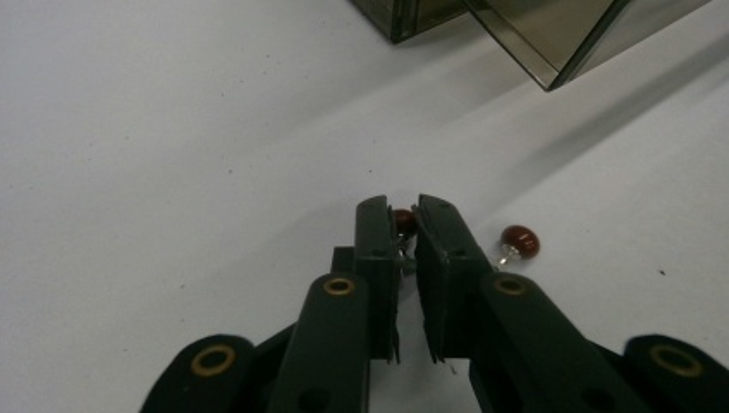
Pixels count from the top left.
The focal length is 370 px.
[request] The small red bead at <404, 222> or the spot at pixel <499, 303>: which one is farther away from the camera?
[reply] It would be the small red bead at <404, 222>.
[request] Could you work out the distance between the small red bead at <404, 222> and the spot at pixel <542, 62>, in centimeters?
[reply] roughly 5.7 cm
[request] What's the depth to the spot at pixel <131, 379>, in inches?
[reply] Approximately 3.9 in.
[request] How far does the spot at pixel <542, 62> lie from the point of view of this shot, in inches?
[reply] Around 3.9 in.
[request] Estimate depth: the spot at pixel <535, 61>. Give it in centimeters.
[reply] About 10.0 cm.
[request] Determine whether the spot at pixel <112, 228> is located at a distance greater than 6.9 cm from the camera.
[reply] Yes.
